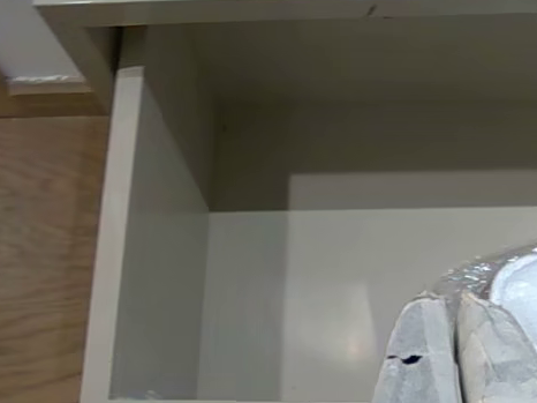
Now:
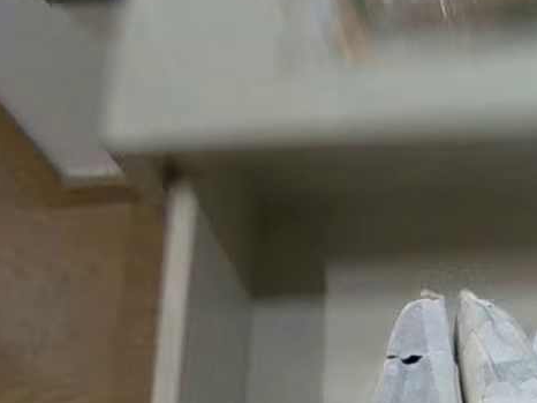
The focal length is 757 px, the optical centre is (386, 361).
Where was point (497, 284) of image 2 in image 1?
[474, 198]
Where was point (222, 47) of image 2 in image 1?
out of view
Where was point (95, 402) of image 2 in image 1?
[45, 326]
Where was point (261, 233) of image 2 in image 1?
[220, 137]
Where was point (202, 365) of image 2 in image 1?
[151, 269]
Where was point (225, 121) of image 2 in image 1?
out of view
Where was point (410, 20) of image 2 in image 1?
out of view
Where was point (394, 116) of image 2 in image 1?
out of view
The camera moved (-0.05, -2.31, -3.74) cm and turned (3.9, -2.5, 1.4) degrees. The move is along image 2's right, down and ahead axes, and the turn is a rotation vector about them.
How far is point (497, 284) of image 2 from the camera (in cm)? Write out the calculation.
Match in image 1: (474, 198)
Lens distortion: small
With the camera's turn undone = (474, 198) rotated by (-3.9, 2.5, -1.4) degrees = (503, 248)
Parallax in y = 248 − 284 = -36 px
Pixels from centre = 248 − 361 = -113 px
Depth = (focal length × move down − pixels from centre × move ahead) ÷ parallax = (757 × (-2.31) − (-113) × (-3.74)) ÷ (-36) = (-1748.67 − 422.62) ÷ (-36) = -2171.29 ÷ (-36) = 60.3 cm
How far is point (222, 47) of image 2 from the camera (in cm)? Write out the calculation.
Match in image 1: out of view, so can't triangulate
Depth by eye ≈ 44.6 cm
